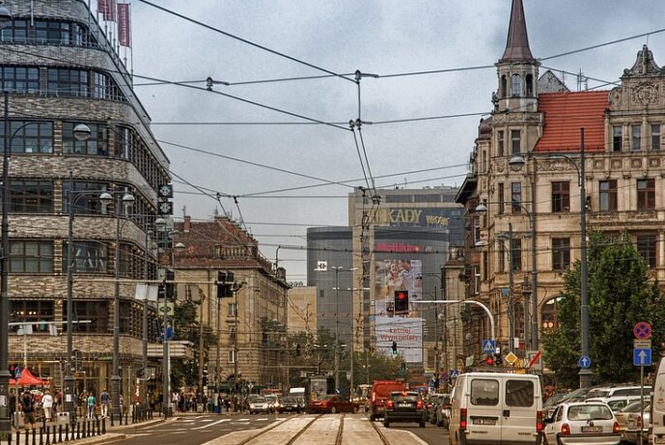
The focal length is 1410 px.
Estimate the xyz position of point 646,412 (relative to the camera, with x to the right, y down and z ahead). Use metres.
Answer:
(8.54, 5.19, 38.87)

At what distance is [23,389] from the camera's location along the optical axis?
6649cm

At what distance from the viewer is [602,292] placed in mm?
66633

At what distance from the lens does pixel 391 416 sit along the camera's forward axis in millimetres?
63719

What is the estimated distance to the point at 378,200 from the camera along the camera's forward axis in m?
47.0

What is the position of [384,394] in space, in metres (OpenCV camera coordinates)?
(2.91, 9.59, 78.95)

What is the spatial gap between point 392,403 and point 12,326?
24028 mm

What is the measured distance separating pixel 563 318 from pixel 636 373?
17.0ft

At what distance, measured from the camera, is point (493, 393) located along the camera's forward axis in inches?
1254

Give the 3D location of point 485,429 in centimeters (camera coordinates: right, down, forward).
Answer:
(348, 469, 3219)

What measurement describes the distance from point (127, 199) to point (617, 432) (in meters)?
34.3

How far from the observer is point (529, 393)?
31.9 metres

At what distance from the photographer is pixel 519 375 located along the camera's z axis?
31820 mm

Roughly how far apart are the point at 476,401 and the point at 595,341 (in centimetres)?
3612

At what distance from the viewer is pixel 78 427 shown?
187 ft

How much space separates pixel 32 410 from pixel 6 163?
18.5 metres

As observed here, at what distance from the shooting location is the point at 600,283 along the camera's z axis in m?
66.8
